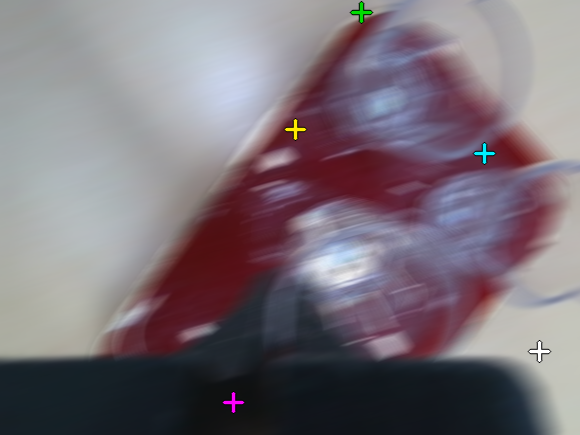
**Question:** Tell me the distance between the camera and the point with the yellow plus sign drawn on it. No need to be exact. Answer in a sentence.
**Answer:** The picture puts the point with the yellow plus sign drawn on it at a depth of 9 in.

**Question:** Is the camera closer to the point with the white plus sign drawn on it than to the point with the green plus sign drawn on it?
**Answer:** no

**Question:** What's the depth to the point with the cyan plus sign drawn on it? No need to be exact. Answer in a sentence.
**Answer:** The z-distance from the camera to the point with the cyan plus sign drawn on it is 9 in.

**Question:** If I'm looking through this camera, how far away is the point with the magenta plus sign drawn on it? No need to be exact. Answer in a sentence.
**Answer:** Judging by eye, the point with the magenta plus sign drawn on it is 2 in from the camera.

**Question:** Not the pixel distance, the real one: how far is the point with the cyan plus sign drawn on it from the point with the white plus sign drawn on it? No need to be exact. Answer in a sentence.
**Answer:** Measured in 3D, the distance from the point with the cyan plus sign drawn on it to the point with the white plus sign drawn on it is 6 in.

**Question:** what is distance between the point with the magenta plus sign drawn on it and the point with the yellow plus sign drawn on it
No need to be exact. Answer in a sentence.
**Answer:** The Euclidean distance from the point with the magenta plus sign drawn on it to the point with the yellow plus sign drawn on it measures 7 in.

